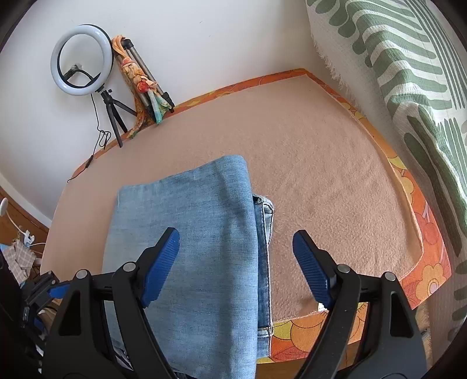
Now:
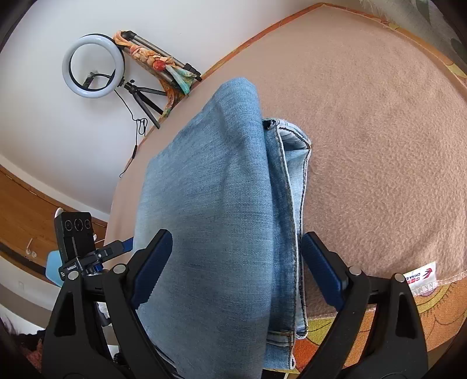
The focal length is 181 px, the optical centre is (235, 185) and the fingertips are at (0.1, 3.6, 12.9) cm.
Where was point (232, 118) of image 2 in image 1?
[234, 192]
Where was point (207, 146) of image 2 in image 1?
[205, 203]
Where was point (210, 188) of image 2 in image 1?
[212, 237]
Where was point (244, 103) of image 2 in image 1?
[243, 182]
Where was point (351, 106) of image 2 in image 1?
[306, 186]
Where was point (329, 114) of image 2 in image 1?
[290, 189]
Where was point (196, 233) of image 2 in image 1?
[200, 267]
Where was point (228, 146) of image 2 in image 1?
[227, 210]
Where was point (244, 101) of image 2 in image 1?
[243, 180]
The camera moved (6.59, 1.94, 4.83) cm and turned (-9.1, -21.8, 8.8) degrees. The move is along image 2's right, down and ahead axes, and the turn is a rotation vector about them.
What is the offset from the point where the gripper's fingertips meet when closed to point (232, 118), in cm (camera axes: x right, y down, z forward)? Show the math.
Match in image 1: (234, 192)
Lens distortion: small
Corrected for the turn = (234, 192) rotated by (9.1, 21.8, -8.8) degrees = (305, 157)
Parallax in x = 305 - 232 = 73 px
Pixels from centre = 305 - 235 = 70 px
Depth = (focal length * move right - pixels from centre * move ahead) / parallax = (181 * 6.59 - 70 * 4.83) / 73 = (1192.79 - 338.1) / 73 = 854.69 / 73 = 11.7 cm
Right of the camera ≈ -0.2 cm
Down from the camera ≈ -4.6 cm
Offset = (right, down, depth) - fingertips = (-0.2, -4.6, 11.7) - (0.1, 3.6, 12.9) = (-0.3, -8.2, -1.2) cm
Is that point where the fingertips would close? no
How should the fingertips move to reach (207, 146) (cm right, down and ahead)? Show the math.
Match in image 1: (205, 203)
Lens distortion: small
Corrected for the turn = (205, 203) rotated by (9.1, 21.8, -8.8) degrees = (276, 173)
Parallax in x = 276 - 207 = 69 px
Pixels from centre = 276 - 235 = 41 px
Depth = (focal length * move right - pixels from centre * move ahead) / parallax = (181 * 6.59 - 41 * 4.83) / 69 = (1192.79 - 198.03) / 69 = 994.76 / 69 = 14.4 cm
Right of the camera = (x - centre x) * depth / focal length = (207 - 235) * 14.4 / 181 = -2.2 cm
Down from the camera = (y - centre y) * depth / focal length = (146 - 185) * 14.4 / 181 = -3.1 cm
Offset = (right, down, depth) - fingertips = (-2.2, -3.1, 14.4) - (0.1, 3.6, 12.9) = (-2.3, -6.7, 1.5) cm
Is that point where the fingertips would close? no
